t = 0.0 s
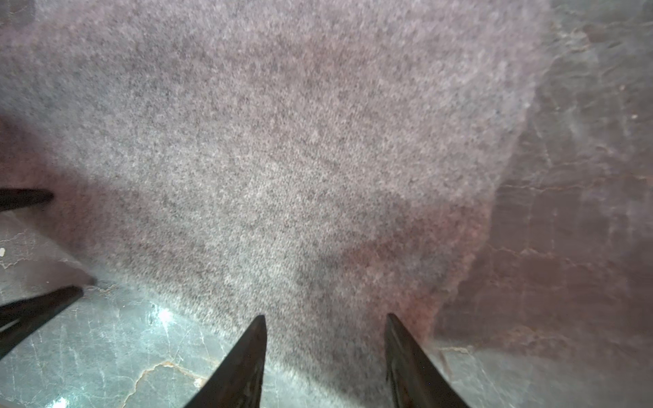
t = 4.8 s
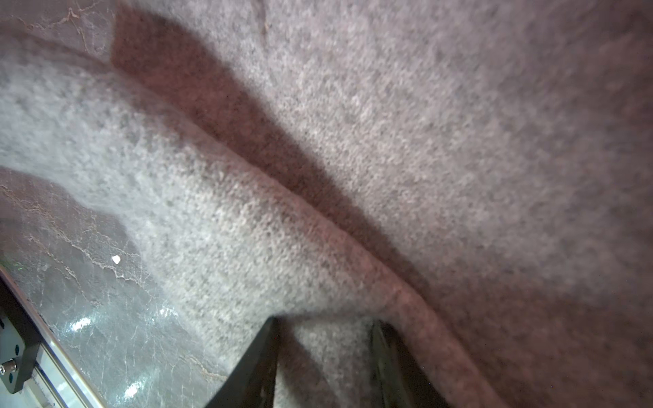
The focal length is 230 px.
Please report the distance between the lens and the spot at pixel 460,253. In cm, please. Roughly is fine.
9
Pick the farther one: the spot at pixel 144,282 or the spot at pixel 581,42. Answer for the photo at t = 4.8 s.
spot at pixel 144,282
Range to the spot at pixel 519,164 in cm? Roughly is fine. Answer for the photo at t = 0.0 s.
12
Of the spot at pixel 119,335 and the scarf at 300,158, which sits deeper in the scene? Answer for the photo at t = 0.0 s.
spot at pixel 119,335
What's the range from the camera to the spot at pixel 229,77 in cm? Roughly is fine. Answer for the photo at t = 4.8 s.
12
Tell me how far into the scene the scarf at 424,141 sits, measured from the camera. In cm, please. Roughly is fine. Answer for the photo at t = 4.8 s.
10
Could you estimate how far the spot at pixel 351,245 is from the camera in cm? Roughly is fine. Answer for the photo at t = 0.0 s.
12
